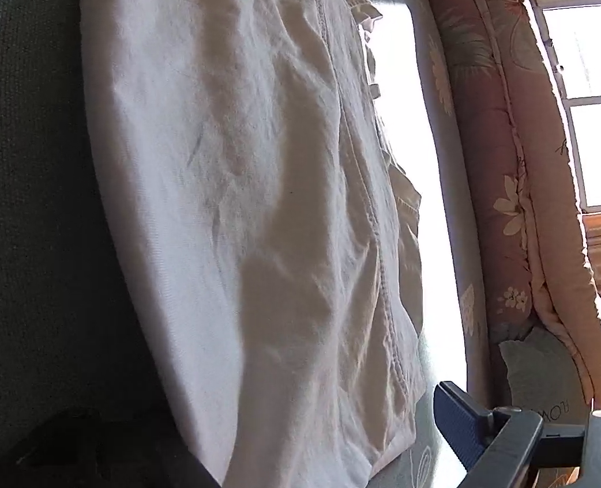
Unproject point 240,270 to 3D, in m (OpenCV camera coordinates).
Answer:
(-0.022, 0.009, 0.153)

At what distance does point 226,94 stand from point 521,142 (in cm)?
79.2

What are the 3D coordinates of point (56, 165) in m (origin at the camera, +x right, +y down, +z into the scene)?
(-0.066, -0.023, 0.102)

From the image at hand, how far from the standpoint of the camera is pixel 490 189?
30.50 inches

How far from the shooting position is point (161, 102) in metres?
0.128

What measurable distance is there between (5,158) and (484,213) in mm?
815

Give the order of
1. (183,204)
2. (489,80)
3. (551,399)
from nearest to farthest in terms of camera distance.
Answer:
1. (183,204)
2. (551,399)
3. (489,80)

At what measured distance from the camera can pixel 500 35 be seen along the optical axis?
75.0 centimetres

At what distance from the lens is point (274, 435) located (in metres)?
0.141

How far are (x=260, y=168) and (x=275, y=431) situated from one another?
0.329 ft

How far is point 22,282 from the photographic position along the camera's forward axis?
0.089 m

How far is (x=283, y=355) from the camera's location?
0.519 feet

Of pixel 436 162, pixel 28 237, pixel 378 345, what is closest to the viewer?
pixel 28 237

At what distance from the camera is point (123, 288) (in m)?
0.116

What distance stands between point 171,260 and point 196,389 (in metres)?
0.036

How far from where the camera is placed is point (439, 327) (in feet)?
1.362

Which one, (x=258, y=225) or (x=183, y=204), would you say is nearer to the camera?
(x=183, y=204)

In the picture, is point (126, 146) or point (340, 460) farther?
point (340, 460)

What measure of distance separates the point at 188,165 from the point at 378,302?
0.144 metres

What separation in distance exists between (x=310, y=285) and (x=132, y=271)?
0.091 m

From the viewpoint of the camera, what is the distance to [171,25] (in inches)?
5.39

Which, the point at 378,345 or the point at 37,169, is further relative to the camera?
the point at 378,345

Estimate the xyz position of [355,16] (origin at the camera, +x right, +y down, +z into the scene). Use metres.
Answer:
(0.042, -0.196, 0.330)
